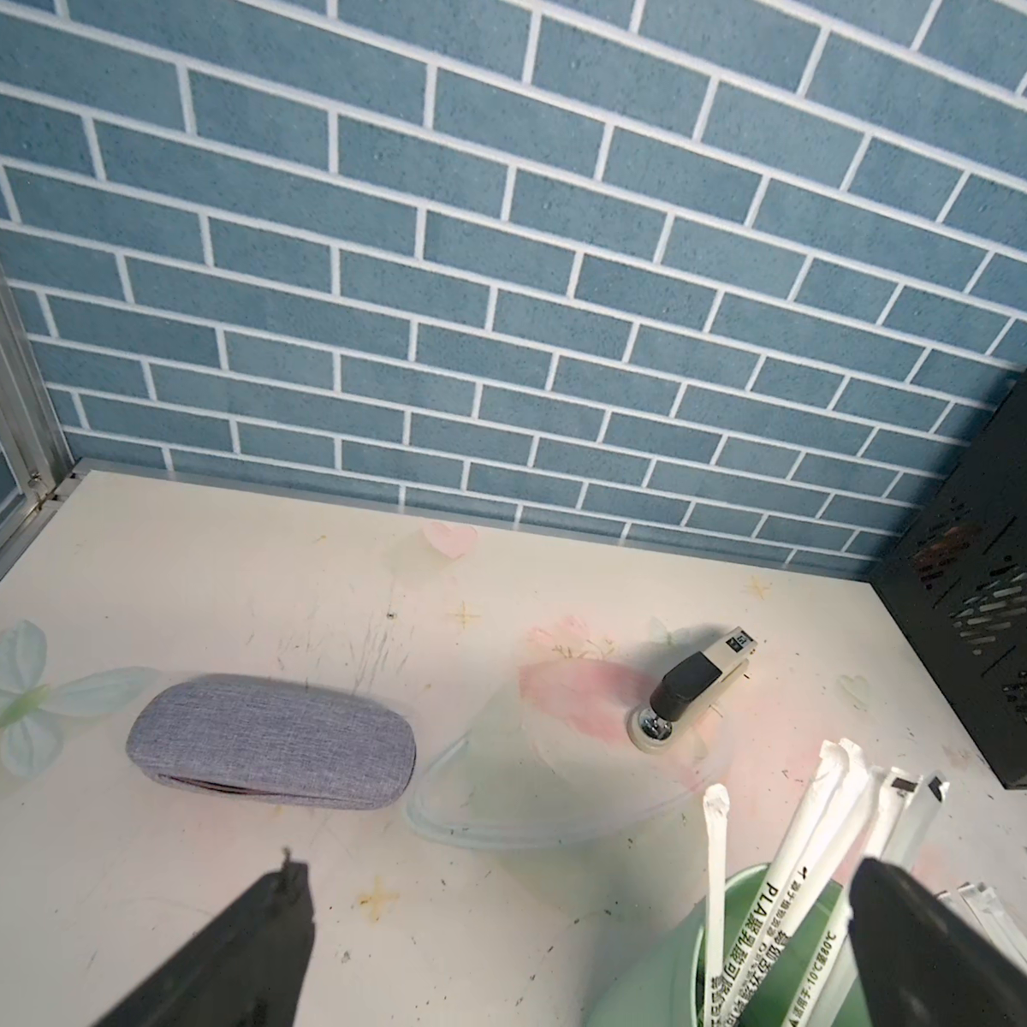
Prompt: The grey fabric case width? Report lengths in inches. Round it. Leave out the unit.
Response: 3

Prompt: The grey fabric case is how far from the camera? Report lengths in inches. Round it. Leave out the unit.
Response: 13

